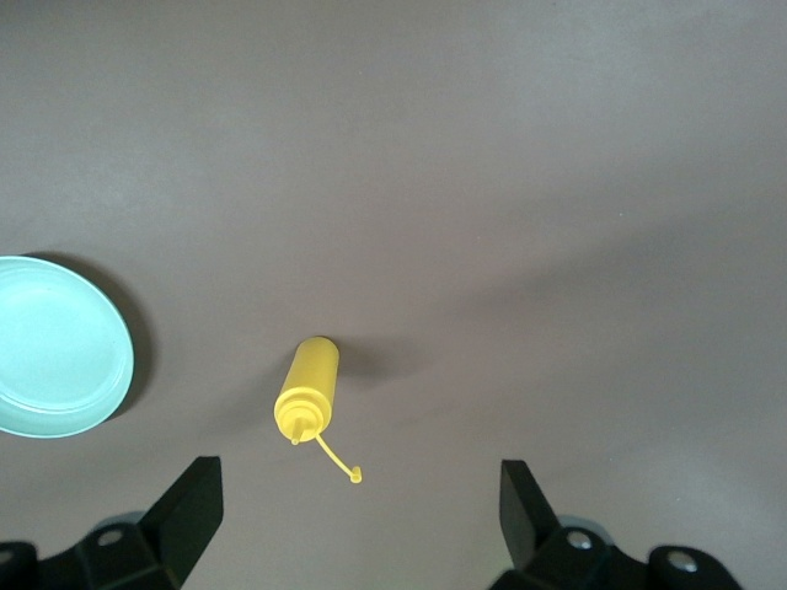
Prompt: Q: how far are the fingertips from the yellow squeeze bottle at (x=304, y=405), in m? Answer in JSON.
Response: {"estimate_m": 0.239}

